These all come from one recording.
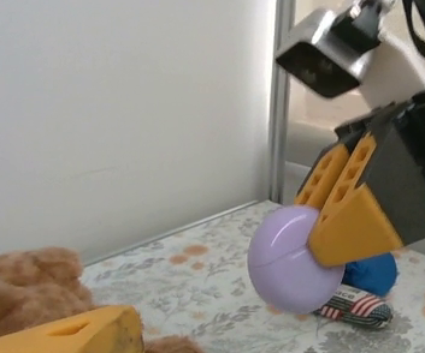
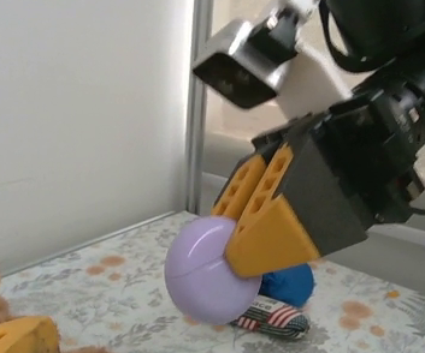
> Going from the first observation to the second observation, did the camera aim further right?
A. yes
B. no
A
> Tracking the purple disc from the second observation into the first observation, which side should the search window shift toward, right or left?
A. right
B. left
A
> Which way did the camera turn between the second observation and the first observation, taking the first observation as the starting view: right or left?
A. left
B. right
B
